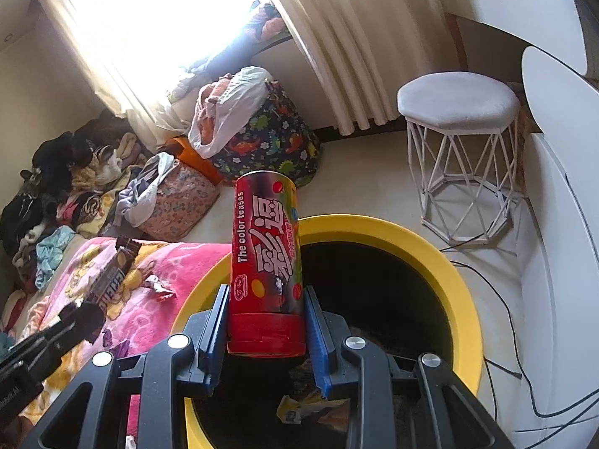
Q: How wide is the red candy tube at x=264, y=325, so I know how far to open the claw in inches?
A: 1.2 inches
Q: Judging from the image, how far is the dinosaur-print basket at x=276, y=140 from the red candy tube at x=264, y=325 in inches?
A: 43.1 inches
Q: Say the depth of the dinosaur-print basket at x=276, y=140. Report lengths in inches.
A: 43.4 inches
